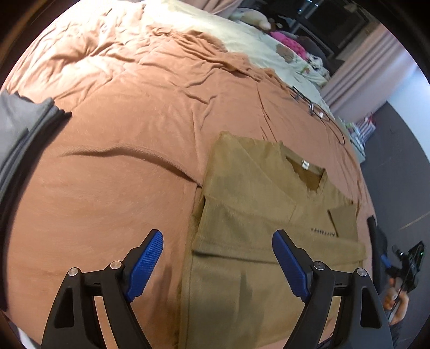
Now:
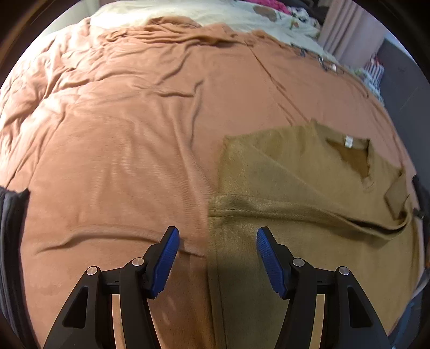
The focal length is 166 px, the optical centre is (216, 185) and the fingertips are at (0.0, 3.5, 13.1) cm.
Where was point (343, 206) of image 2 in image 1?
[287, 195]
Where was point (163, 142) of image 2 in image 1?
[184, 122]
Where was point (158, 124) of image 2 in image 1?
[183, 112]
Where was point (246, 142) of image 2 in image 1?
[233, 137]
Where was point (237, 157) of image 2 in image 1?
[225, 143]
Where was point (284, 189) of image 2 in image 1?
[247, 167]
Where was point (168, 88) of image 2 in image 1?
[193, 93]
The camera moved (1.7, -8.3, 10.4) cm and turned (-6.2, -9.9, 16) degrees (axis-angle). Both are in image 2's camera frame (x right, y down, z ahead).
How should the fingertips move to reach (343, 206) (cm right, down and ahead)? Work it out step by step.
In image 1: (287, 195)
Lens distortion: too large to triangulate
Estimated depth ≈ 15.9 cm
Right of the camera ≈ 15.7 cm
Down from the camera ≈ 2.5 cm
Offset = (right, down, depth) − fingertips = (15.7, 2.5, 15.9) − (0.0, 3.5, 13.1) = (15.7, -1.0, 2.8) cm
Would the fingertips close on that exact spot? no
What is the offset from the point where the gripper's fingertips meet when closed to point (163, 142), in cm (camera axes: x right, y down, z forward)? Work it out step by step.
In image 1: (184, 122)
Lens distortion: small
Corrected for the turn = (184, 122) rotated by (6.2, 9.9, -16) degrees = (193, 110)
Disparity in y = 110 − 142 = -32 px
Pixels from centre = 110 − 185 = -75 px
Depth = (focal length × move down − pixels from centre × move ahead) / disparity = (166 × (-8.3) − (-75) × 10.4) / (-32) = (-1377.8 − (-780)) / (-32) = -597.8 / (-32) = 18.7 cm
Right of the camera ≈ -6.3 cm
Down from the camera ≈ -5.3 cm
Offset = (right, down, depth) − fingertips = (-6.3, -5.3, 18.7) − (0.0, 3.5, 13.1) = (-6.3, -8.8, 5.6) cm
Would the fingertips close on that exact spot? no
